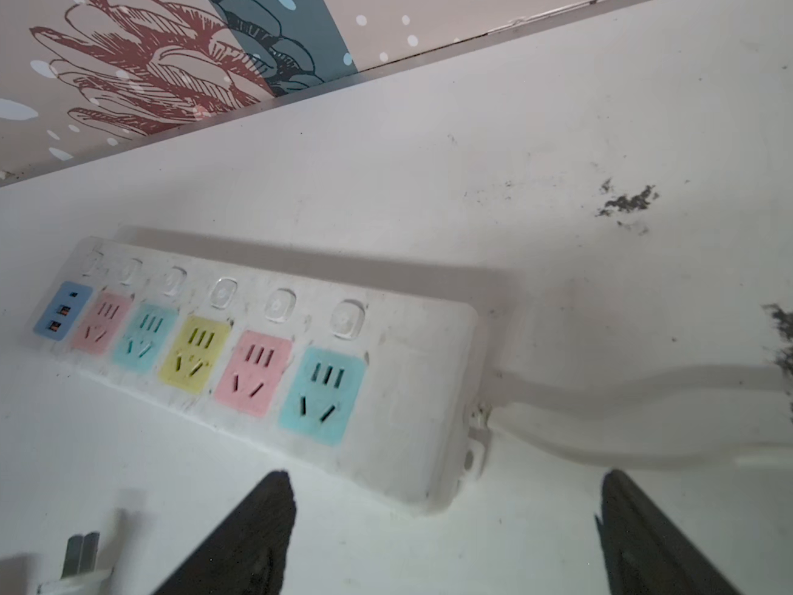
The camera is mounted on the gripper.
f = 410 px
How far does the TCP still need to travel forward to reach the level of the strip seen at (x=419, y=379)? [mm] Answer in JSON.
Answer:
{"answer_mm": 69}
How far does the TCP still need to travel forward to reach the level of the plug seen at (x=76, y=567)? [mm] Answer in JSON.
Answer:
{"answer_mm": 46}
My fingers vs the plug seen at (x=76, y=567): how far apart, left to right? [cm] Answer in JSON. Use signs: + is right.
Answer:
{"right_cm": -16.7}
